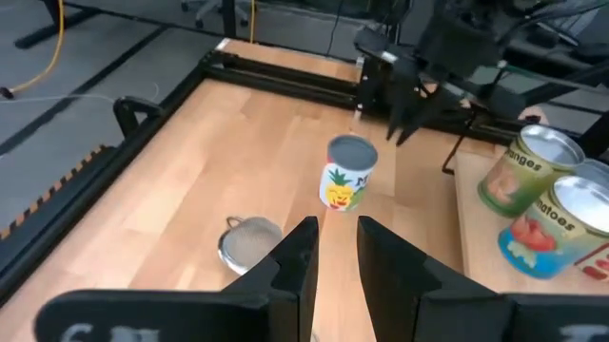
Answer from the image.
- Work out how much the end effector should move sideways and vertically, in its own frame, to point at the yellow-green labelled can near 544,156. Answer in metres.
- 0.249m right, then 0.041m down
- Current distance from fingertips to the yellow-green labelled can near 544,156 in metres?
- 0.339m
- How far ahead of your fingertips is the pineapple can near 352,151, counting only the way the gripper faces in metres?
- 0.280m
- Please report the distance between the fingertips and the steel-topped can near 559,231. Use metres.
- 0.297m
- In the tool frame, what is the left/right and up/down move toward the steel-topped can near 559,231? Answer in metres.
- 0.231m right, then 0.096m down
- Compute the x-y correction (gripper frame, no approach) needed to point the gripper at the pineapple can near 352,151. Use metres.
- 0.046m right, then 0.051m down
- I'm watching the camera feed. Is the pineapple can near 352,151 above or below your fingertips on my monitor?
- above
